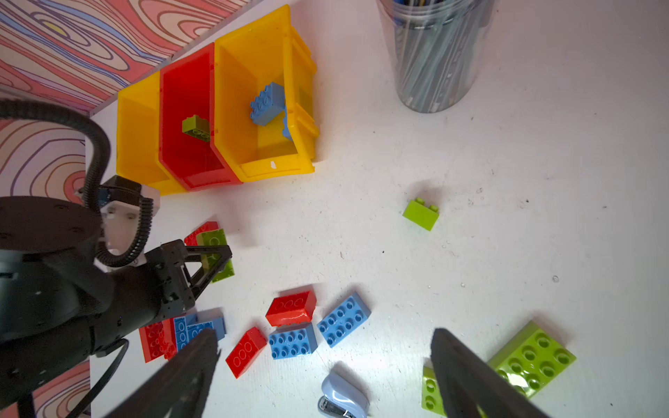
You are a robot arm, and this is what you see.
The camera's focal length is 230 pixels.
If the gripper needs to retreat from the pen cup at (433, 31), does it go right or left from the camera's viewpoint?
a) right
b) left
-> b
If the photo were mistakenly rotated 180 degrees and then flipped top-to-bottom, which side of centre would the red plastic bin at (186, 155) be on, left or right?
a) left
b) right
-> b
